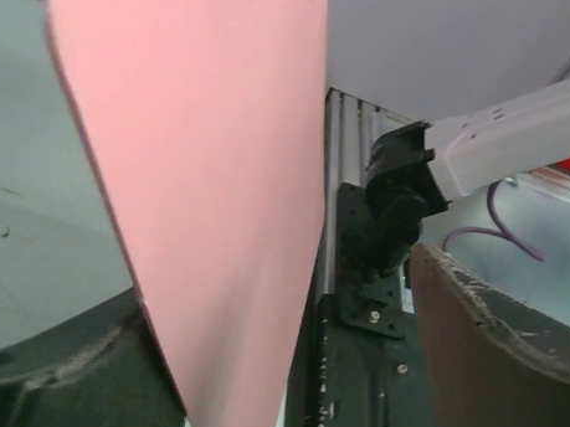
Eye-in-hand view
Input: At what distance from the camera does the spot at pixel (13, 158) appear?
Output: approx. 49.8cm
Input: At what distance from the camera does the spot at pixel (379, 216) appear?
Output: approx. 50.0cm
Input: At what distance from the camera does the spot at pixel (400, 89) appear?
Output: approx. 78.5cm
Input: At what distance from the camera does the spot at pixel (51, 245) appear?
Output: approx. 45.3cm
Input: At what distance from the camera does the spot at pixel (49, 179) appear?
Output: approx. 49.7cm
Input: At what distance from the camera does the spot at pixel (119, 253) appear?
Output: approx. 47.0cm
